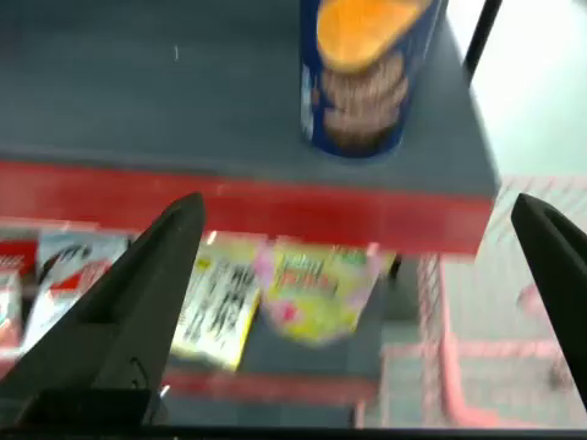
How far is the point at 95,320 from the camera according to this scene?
0.081 m

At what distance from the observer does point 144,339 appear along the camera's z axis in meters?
0.086

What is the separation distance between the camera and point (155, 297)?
91 millimetres

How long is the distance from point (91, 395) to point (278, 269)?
0.441m

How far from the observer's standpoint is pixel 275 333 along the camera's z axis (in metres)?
0.596

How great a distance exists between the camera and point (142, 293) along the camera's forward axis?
8.6cm

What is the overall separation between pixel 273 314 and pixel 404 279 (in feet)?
2.222

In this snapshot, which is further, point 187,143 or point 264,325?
point 264,325

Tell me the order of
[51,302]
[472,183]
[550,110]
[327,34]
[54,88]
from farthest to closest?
[550,110] → [51,302] → [54,88] → [472,183] → [327,34]

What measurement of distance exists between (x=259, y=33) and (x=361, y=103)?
175 mm

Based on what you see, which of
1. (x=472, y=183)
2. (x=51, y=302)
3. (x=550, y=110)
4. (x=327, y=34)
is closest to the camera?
(x=327, y=34)

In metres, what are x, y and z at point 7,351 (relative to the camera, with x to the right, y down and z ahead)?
(-0.391, 0.181, 0.583)

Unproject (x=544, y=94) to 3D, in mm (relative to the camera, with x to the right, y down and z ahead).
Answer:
(1260, -630, 1911)

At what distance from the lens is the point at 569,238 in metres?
0.096

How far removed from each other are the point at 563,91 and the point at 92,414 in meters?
2.428

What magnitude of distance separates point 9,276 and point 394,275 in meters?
0.894

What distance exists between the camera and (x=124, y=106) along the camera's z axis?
0.265 metres

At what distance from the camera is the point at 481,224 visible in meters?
0.230

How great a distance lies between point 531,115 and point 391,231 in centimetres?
198.2

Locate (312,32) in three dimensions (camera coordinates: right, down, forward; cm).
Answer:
(0.9, -8.4, 17.9)

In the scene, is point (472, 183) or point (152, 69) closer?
point (472, 183)

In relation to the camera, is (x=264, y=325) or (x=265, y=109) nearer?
(x=265, y=109)

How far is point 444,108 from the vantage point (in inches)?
10.35
